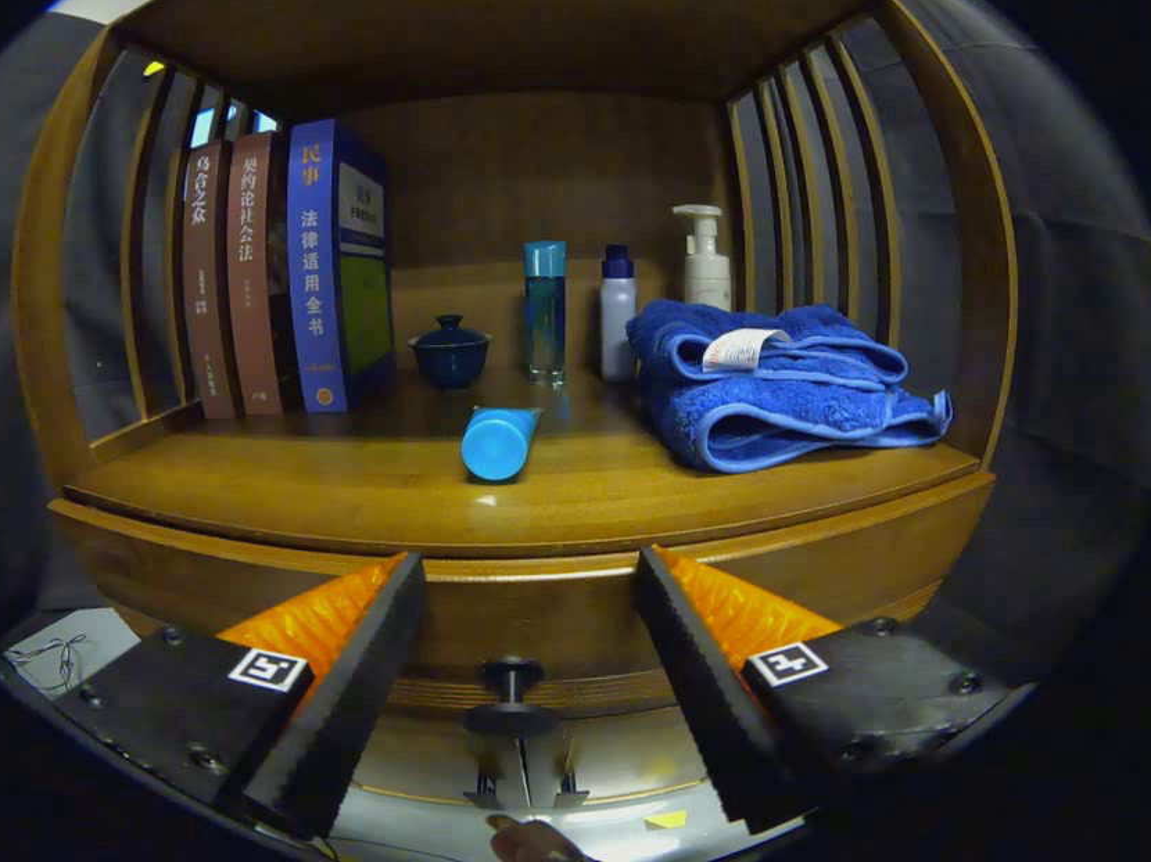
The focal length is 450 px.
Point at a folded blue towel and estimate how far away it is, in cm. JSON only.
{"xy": [789, 394], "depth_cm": 20.0}
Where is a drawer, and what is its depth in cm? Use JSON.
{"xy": [519, 618], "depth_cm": 13.9}
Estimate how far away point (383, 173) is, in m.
0.426
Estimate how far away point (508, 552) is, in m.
0.154
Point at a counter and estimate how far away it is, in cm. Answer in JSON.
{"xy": [297, 487], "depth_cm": 20.2}
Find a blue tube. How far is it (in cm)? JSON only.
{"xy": [501, 442], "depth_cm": 20.6}
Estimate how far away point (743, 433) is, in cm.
21.1
